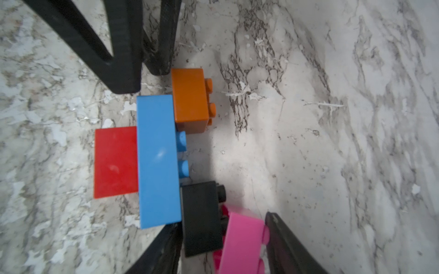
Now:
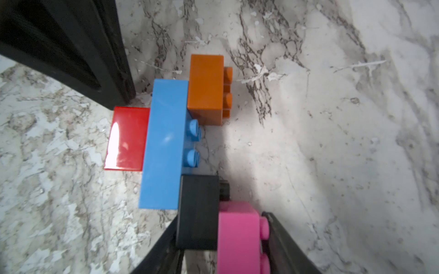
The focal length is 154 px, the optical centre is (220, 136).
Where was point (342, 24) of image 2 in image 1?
[316, 67]
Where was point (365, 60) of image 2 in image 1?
[329, 101]
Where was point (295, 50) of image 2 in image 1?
[276, 78]
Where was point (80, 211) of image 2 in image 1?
[27, 191]
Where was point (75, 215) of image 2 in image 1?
[21, 195]
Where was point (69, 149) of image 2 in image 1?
[28, 121]
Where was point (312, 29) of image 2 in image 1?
[293, 64]
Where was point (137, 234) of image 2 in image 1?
[92, 224]
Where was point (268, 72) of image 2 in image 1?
[250, 91]
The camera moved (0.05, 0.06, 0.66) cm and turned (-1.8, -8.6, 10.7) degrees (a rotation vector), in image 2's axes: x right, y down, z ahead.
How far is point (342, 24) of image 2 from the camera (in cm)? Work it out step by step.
In image 1: (316, 67)
Lens distortion: small, but non-square pixels can throw off triangulation
Depth by eye ≈ 13.2 cm
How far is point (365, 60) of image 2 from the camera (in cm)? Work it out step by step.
In image 1: (329, 101)
Lens distortion: small, but non-square pixels can throw off triangulation
Depth by eye ≈ 12.5 cm
